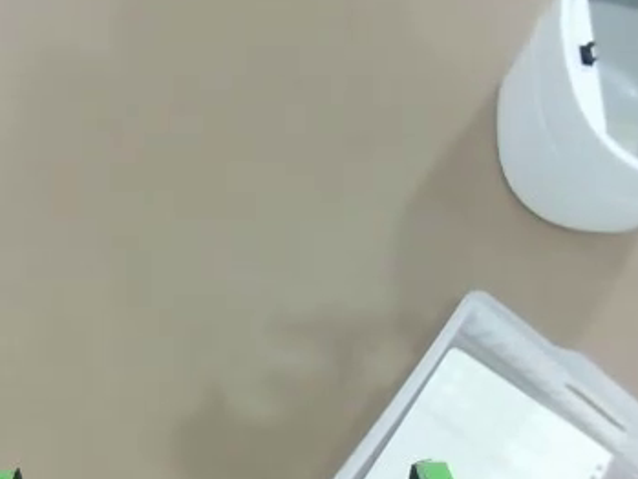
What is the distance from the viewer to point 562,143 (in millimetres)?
344

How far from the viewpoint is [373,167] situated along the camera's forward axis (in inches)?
17.26

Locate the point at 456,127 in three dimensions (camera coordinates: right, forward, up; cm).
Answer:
(9.4, 44.5, 7.7)

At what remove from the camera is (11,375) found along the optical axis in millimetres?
409

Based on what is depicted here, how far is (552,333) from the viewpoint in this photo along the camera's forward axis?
421 millimetres

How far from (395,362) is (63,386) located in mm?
219

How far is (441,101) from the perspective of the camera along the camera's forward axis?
0.448 m

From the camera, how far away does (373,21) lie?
0.457m

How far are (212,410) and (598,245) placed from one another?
0.928ft

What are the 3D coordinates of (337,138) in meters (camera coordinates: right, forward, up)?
(0.013, 0.442, 0.068)

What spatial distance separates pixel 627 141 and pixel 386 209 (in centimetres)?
18.4

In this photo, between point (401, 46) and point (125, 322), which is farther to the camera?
point (401, 46)

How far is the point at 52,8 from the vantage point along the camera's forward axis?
457 mm

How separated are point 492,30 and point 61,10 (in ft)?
1.046

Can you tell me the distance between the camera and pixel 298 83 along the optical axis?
0.448 m

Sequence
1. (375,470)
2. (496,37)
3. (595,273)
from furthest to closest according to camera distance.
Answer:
(496,37), (595,273), (375,470)

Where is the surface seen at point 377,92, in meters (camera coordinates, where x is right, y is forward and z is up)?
(0.041, 0.448, 0.101)

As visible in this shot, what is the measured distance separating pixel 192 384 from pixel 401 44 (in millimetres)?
273

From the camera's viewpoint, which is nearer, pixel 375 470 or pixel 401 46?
pixel 375 470

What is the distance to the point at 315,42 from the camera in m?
0.453

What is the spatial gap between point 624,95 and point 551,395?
0.698 feet

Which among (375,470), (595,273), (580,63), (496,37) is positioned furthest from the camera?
(496,37)
